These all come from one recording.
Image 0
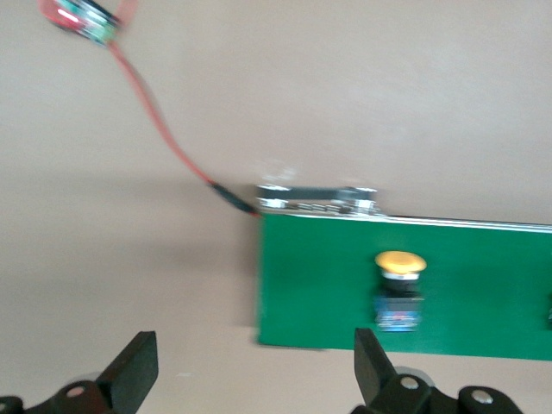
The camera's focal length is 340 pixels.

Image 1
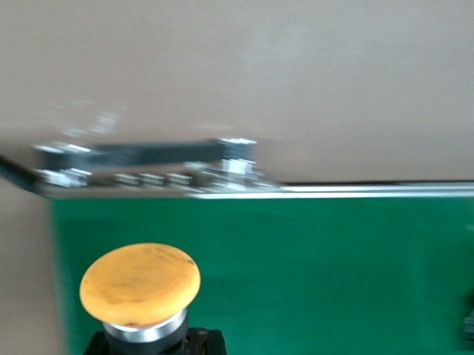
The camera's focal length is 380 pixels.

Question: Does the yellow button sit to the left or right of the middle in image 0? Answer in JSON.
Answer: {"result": "right"}

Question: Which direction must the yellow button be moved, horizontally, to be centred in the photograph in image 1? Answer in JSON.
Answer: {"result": "right"}

